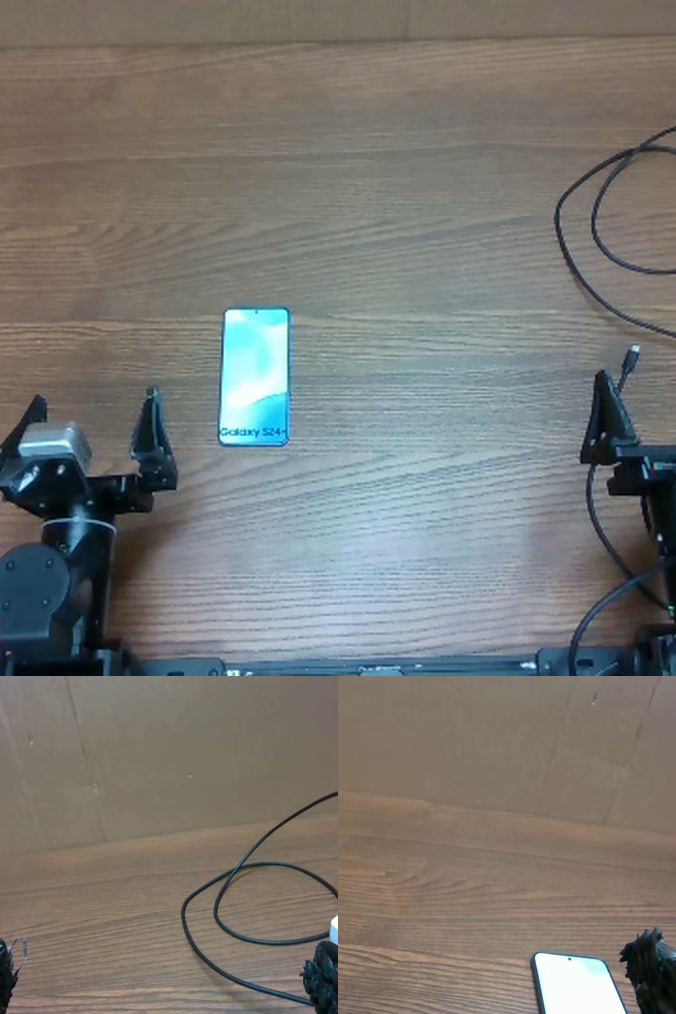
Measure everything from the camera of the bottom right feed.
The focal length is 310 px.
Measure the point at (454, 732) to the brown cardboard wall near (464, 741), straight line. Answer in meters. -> 0.025m
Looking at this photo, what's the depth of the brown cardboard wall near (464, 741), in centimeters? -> 56.3cm
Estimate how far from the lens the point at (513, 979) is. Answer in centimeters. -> 29.0cm
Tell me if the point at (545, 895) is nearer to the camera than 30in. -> Yes
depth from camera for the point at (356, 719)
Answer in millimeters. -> 520mm
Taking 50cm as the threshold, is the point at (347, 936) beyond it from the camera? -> No
